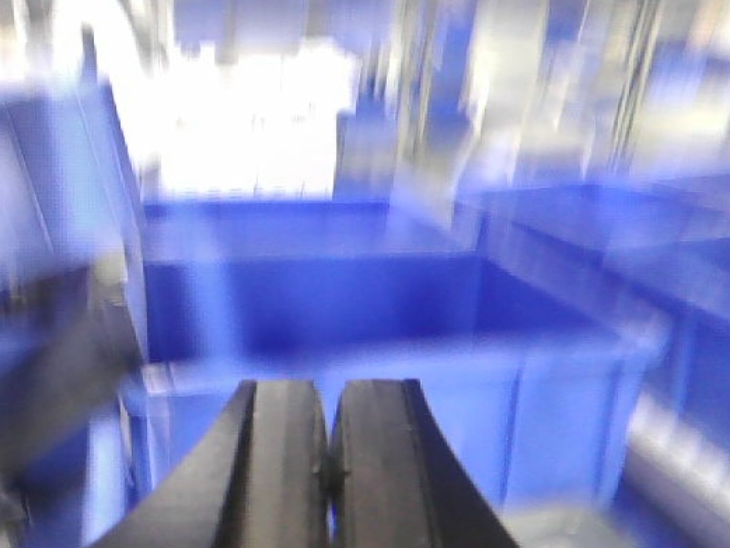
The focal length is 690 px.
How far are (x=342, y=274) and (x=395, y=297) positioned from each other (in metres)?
0.078

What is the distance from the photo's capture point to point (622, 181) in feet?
3.870

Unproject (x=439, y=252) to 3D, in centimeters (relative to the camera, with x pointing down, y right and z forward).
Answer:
(-2.7, 9.5, 89.2)

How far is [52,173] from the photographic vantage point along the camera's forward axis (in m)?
0.689

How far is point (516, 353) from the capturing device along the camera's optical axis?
0.569 meters

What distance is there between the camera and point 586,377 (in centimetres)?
59.9

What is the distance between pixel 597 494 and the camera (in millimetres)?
663

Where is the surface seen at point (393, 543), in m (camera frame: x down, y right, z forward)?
(0.029, 0.003, 0.078)

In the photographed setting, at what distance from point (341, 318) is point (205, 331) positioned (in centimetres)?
17.9

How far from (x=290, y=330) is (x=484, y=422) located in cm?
36.9

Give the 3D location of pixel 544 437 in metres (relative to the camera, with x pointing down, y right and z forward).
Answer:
(0.138, 0.151, 0.614)

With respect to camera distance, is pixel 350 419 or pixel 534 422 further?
pixel 534 422

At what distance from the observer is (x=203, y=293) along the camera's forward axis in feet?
2.673

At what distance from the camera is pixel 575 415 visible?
0.614m

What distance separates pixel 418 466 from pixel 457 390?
48.0 cm

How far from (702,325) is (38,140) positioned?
2.303 ft

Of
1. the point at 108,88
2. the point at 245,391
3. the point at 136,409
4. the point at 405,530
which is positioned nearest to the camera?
the point at 405,530

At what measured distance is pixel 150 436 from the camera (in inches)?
20.09

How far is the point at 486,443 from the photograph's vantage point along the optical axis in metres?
0.593

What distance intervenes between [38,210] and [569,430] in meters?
0.547

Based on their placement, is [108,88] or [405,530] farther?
[108,88]

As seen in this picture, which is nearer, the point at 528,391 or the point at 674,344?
the point at 528,391

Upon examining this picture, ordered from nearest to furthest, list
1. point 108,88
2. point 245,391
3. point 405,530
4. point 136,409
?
point 405,530, point 245,391, point 136,409, point 108,88
